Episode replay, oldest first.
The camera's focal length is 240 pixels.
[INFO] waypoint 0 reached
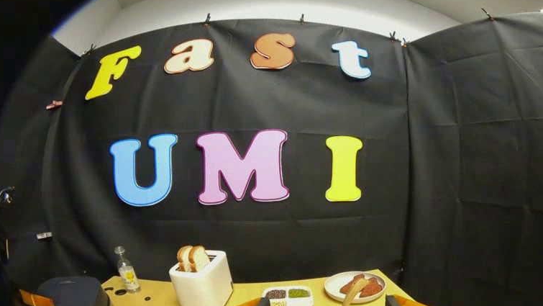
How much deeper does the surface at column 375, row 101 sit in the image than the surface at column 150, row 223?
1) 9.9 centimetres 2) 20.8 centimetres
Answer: 2
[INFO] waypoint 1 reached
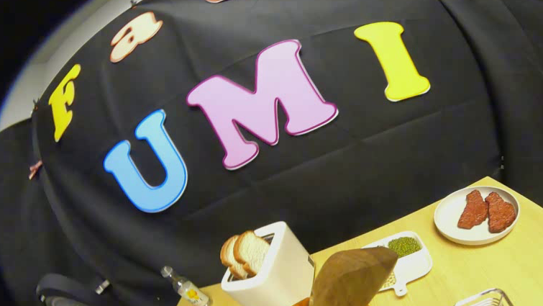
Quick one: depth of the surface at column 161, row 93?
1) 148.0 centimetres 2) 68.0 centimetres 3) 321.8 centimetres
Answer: 2
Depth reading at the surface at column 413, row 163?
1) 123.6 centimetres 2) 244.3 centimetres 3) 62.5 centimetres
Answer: 3
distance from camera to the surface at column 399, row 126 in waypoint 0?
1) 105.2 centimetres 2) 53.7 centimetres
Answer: 1
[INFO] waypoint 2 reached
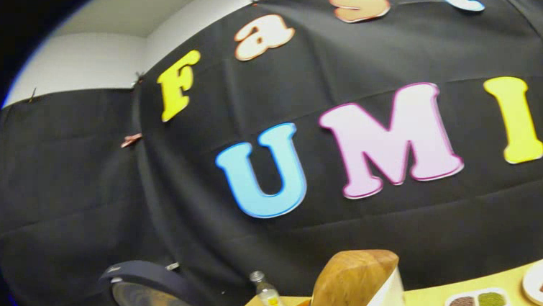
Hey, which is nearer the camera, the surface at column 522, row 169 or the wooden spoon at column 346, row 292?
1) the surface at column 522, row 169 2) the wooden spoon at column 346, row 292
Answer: 2
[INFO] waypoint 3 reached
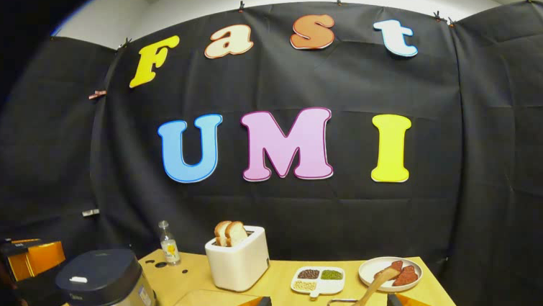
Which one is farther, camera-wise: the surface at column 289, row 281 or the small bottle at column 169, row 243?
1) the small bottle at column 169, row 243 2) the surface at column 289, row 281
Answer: 1
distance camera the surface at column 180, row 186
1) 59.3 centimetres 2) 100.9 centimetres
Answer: 2
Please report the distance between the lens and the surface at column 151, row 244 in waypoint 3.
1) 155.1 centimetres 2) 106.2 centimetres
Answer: 2
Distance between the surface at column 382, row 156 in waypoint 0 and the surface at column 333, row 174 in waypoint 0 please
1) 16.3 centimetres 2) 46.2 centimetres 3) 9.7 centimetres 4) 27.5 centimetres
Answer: 4
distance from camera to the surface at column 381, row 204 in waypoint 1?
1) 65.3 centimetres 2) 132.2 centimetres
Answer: 1
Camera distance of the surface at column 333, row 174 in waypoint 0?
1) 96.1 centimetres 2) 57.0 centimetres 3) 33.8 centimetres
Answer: 1
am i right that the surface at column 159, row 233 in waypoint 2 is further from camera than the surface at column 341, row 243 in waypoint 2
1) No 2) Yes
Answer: 2
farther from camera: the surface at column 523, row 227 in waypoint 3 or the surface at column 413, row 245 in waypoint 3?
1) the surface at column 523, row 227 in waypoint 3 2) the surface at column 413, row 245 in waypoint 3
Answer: 2
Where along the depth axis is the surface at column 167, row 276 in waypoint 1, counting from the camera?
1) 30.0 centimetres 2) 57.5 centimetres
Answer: 2
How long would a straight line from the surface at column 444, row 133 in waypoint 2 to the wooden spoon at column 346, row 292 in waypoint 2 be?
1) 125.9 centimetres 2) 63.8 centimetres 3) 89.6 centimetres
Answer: 2
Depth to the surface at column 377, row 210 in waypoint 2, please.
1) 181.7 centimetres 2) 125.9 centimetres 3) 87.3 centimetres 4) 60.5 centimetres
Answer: 4
